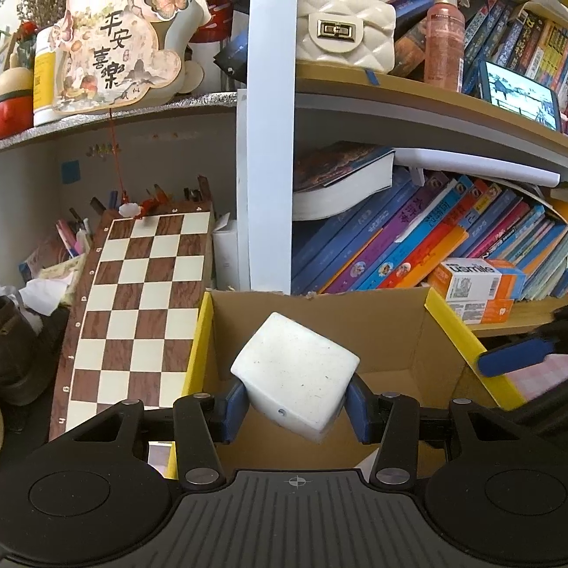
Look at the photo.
### To bring the white foam block at (294, 373) to the cardboard box at (413, 346), is the motion to the right or to the left in the image?
right

### with the chessboard at (146, 273) as reference, is the white foam block at (294, 373) up or down in the image
down

### The cardboard box at (413, 346) stays put; if you carried the chessboard at (146, 273) there, would you move it right or left across the image?
right

### The chessboard at (146, 273) stays put while the white foam block at (294, 373) is moved to it. Is that move closer to the camera or farther from the camera?
farther

### Considering only width, is the white foam block at (294, 373) narrow enough to pass between fingers opened to 1in?
no

### Is the white foam block at (294, 373) at a smaller or larger distance from the camera than the cardboard box at (413, 346)? Say closer or farther.
closer

